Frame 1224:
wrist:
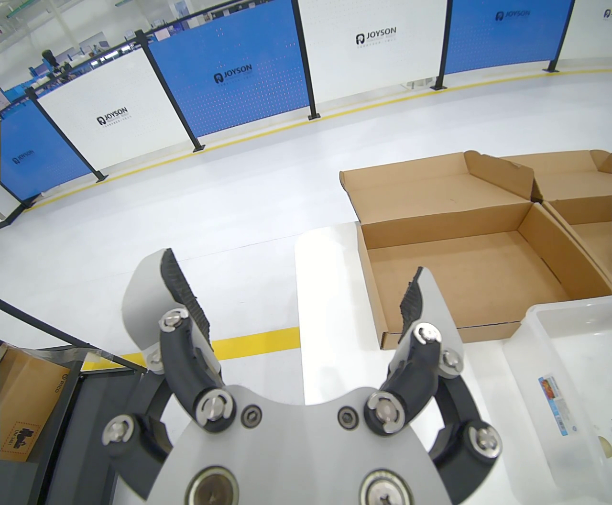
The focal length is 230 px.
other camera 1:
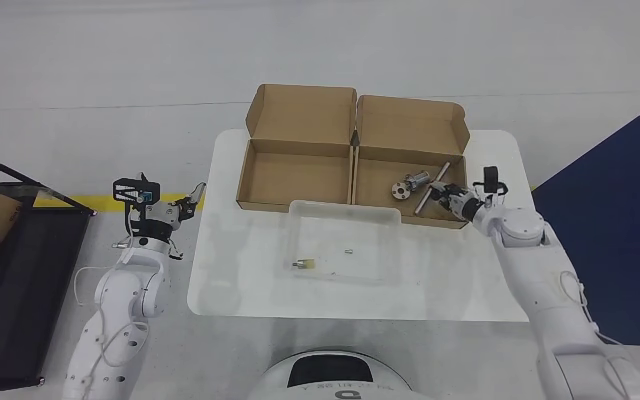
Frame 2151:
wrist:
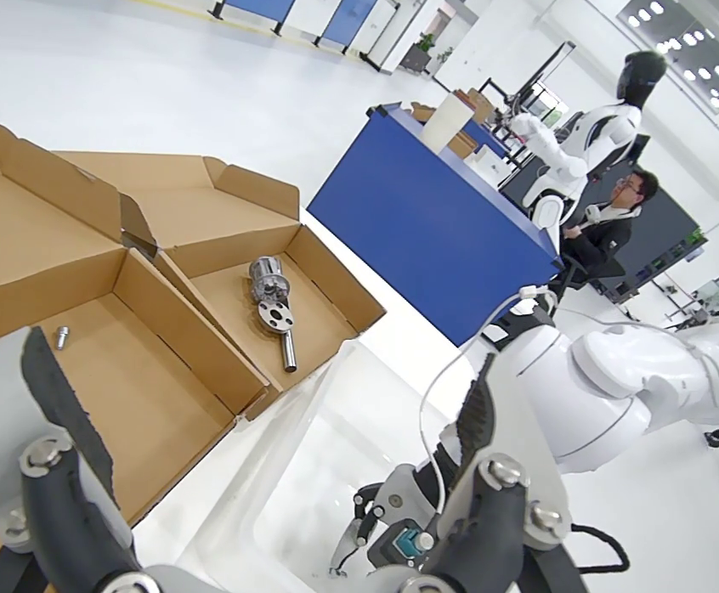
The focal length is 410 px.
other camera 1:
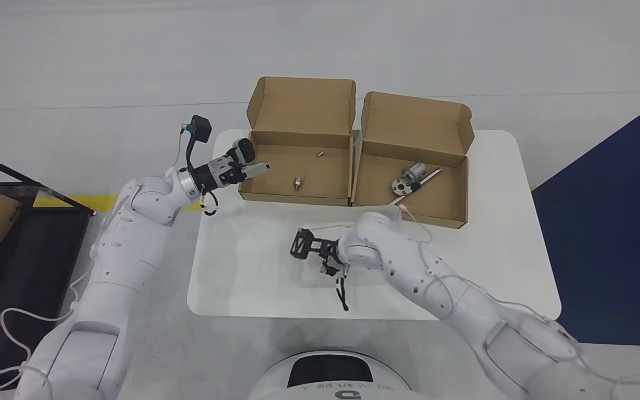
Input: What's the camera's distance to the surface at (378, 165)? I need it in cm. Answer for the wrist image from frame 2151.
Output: 112 centimetres
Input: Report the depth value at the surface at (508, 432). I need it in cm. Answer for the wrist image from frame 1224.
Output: 25 centimetres
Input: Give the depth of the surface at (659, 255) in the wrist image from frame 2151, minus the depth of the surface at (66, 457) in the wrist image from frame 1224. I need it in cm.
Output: 519 centimetres
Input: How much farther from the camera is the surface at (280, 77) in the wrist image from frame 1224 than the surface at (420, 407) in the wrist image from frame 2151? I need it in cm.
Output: 169 centimetres
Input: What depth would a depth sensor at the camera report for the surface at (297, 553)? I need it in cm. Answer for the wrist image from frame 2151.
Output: 36 centimetres
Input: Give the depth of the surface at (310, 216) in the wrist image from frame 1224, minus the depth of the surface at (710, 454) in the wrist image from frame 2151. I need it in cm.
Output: -307 centimetres
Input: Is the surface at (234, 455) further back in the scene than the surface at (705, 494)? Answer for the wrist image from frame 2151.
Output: no
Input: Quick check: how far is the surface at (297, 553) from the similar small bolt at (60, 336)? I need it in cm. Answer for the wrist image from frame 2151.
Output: 31 centimetres
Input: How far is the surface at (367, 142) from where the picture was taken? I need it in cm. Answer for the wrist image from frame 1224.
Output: 193 centimetres
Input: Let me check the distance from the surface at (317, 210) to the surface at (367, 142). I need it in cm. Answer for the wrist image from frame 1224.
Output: 91 centimetres
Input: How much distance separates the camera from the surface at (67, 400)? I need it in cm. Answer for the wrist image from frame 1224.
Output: 67 centimetres
